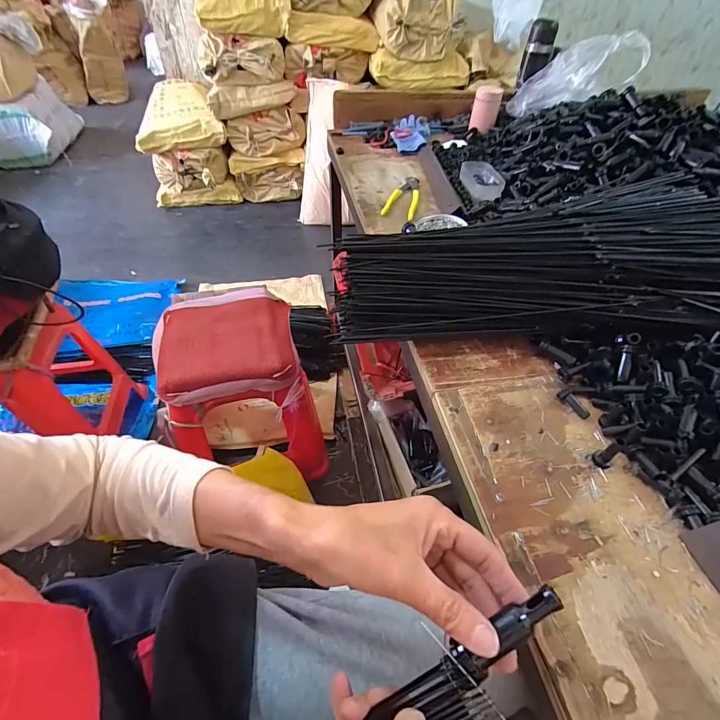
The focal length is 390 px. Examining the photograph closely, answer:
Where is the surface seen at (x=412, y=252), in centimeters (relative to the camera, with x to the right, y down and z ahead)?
(6.6, -13.4, 48.2)

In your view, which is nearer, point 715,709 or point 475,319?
point 715,709

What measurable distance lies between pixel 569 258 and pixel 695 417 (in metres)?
0.22

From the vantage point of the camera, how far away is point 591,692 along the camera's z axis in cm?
27.2

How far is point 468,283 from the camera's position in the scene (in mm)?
472

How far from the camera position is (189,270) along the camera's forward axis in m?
1.71

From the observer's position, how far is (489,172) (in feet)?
2.55

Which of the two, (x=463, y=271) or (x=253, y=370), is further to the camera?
(x=253, y=370)

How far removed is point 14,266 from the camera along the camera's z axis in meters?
0.74

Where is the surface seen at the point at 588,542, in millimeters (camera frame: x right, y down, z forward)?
(201, 161, 341)

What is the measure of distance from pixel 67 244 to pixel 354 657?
6.860 ft

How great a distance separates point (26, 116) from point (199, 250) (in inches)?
49.93

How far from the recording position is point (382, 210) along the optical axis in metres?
0.73

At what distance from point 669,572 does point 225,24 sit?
2.29 metres

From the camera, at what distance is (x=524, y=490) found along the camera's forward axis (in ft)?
1.22

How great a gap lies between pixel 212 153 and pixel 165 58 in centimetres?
58.8

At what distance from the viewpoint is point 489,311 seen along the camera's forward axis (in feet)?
1.54

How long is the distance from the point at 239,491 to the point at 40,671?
0.13 m

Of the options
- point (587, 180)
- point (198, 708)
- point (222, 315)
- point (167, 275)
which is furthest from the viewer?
point (167, 275)

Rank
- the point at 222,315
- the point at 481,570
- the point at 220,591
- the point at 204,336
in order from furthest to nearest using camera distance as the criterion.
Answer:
the point at 222,315 → the point at 204,336 → the point at 220,591 → the point at 481,570

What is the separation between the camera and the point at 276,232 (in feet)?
6.58

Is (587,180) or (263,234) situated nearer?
(587,180)

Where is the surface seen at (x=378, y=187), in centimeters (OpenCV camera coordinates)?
(4.0, -36.7, 82.5)
